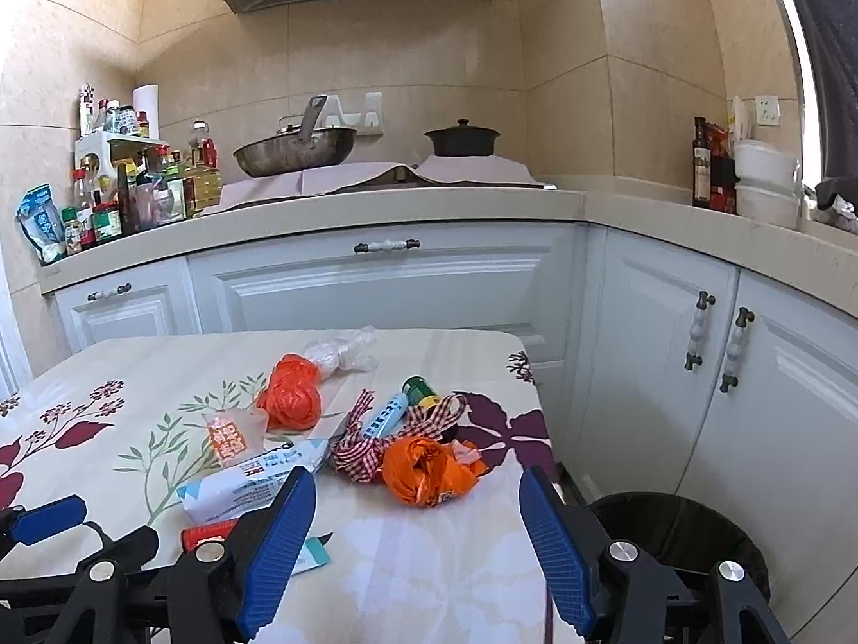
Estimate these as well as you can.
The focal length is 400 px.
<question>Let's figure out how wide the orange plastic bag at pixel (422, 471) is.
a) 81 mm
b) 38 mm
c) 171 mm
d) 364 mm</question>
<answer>b)</answer>
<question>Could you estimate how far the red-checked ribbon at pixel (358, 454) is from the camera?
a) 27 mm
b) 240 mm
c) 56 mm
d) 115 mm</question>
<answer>b)</answer>
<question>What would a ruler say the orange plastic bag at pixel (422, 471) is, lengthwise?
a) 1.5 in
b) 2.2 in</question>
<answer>b)</answer>
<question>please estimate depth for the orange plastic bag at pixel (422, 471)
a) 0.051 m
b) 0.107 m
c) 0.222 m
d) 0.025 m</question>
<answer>c)</answer>
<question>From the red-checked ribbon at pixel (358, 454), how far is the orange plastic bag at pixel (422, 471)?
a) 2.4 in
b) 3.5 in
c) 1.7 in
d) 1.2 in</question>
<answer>c)</answer>
